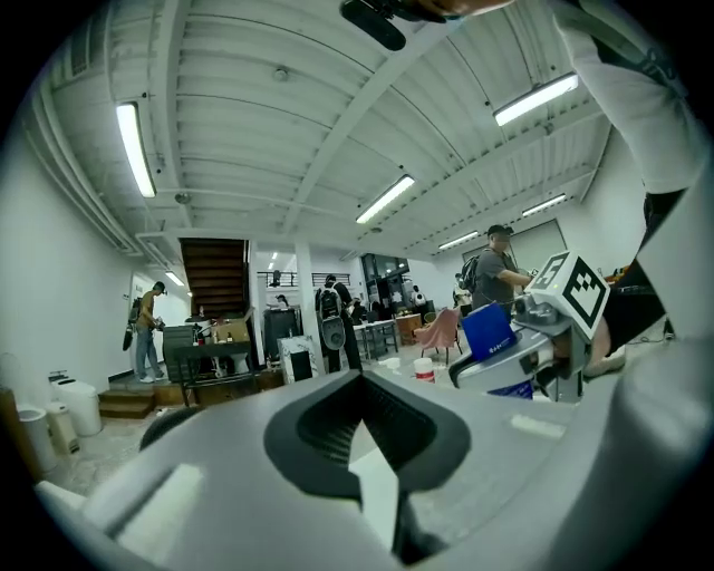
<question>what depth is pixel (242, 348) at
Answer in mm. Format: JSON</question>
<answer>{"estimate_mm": 1783}</answer>
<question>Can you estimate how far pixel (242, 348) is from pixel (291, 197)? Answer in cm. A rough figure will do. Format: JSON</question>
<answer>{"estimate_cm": 221}</answer>
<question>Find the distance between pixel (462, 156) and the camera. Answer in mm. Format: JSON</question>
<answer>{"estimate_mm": 1806}</answer>
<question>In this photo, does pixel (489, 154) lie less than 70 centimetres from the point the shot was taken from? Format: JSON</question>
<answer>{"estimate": false}</answer>
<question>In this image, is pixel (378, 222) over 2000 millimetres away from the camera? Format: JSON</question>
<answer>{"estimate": true}</answer>
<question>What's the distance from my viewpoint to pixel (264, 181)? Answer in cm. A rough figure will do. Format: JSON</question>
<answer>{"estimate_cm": 183}</answer>
